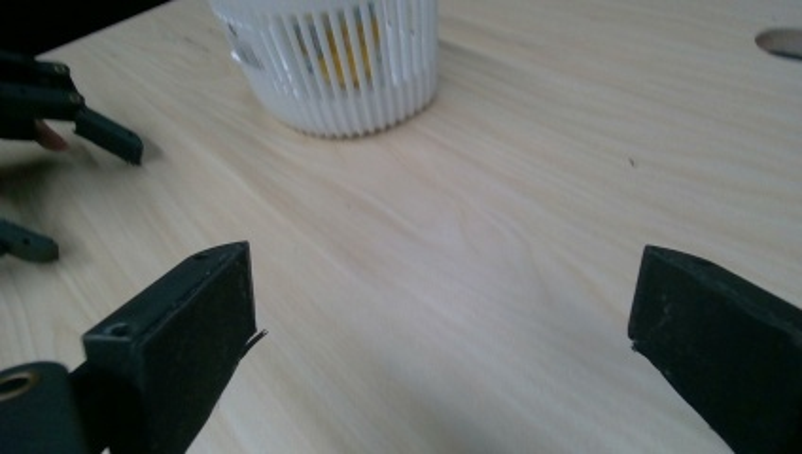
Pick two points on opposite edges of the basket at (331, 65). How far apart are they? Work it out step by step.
Real size ~ 12.2 cm
Edge pixels: (243, 69), (435, 69)
Size in the image = 435 - 243 = 192 px
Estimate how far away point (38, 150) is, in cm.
31.1
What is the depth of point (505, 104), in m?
0.28
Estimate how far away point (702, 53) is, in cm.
28.9
